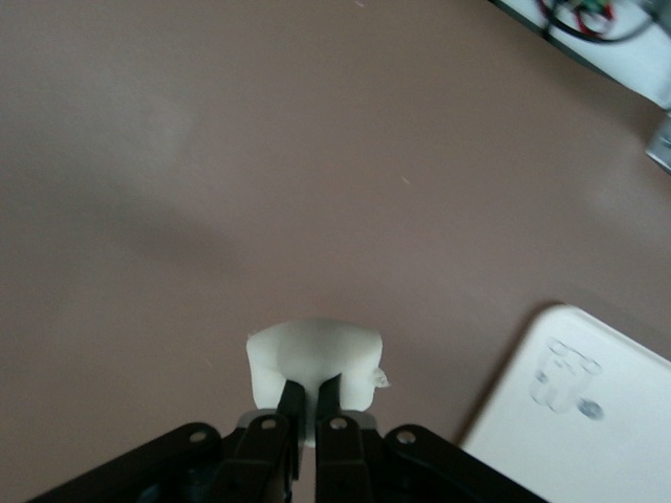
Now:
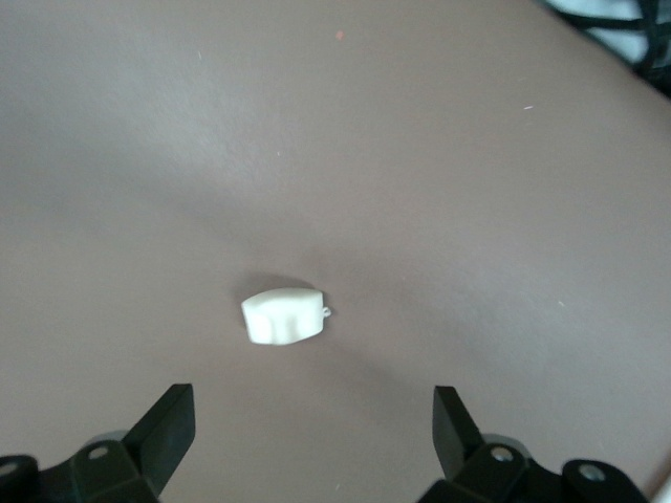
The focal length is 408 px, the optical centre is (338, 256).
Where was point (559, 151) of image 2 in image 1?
[387, 39]
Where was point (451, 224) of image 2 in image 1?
[294, 106]
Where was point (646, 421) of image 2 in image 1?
[493, 290]
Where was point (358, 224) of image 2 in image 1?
[208, 107]
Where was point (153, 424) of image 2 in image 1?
on the gripper
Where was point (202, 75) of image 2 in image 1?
out of view
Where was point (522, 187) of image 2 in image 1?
[357, 71]
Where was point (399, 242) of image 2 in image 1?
[248, 123]
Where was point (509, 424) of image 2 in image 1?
[365, 295]
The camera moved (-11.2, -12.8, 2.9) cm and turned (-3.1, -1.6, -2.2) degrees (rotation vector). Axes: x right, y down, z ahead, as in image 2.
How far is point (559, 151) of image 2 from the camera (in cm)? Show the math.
Same point in image 1: (387, 39)
Lens distortion: small
Without the rotation = (387, 39) rotated by (3.1, 1.6, 2.2) degrees = (409, 11)
Shift in x = 409 - 559 = -150 px
Pixels from centre = 409 - 338 = 71 px
Depth = (focal length × move right - pixels from centre × move ahead) / shift = (408 × (-11.2) - 71 × 2.9) / (-150) = (-4569.6 - 205.9) / (-150) = -4775.5 / (-150) = 31.8 cm
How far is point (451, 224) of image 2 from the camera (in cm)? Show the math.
Same point in image 1: (294, 106)
Lens distortion: small
Without the rotation = (294, 106) rotated by (3.1, 1.6, 2.2) degrees = (311, 79)
Shift in y = 79 - 224 = -145 px
Pixels from centre = 79 - 256 = -177 px
Depth = (focal length × move down - pixels from centre × move ahead) / shift = (408 × (-12.8) - (-177) × 2.9) / (-145) = (-5222.4 - (-513.3)) / (-145) = -4709.1 / (-145) = 32.5 cm
